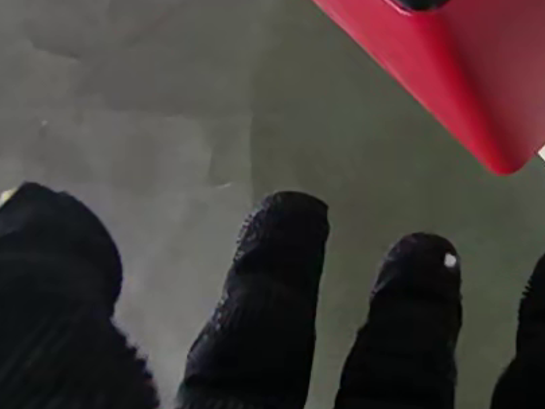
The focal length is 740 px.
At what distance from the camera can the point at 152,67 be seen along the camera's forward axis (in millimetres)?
759

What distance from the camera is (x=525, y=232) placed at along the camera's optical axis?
0.59 meters

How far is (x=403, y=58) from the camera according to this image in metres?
0.32

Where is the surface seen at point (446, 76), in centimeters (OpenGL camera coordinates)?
(6.8, 5.0, -27.7)

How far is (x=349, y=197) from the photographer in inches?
25.67

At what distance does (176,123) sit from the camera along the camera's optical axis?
0.73m

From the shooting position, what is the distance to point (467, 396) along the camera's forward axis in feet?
1.91

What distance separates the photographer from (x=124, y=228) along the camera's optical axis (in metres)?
0.72

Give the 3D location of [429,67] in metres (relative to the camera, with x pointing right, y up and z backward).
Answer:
(0.062, 0.053, -0.278)

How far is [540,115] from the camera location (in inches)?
13.18

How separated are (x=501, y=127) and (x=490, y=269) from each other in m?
0.30

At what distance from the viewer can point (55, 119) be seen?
0.79 m

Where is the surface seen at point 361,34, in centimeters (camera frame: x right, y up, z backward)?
(4.8, 9.1, -38.2)
